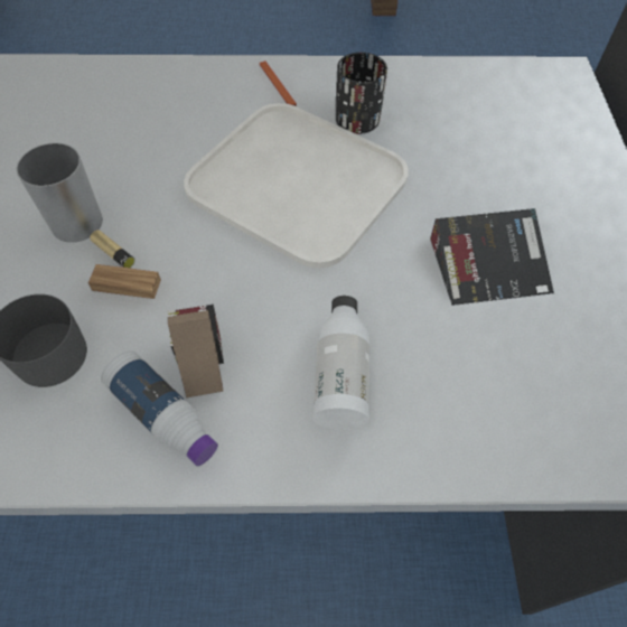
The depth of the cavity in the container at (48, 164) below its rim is 3.7 inches.
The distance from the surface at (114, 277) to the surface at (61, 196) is 4.3 inches.
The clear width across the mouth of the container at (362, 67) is 2.6 inches.
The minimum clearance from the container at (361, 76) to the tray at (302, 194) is 0.3 inches.
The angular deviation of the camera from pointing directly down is 33 degrees.
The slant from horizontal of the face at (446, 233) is 20 degrees.
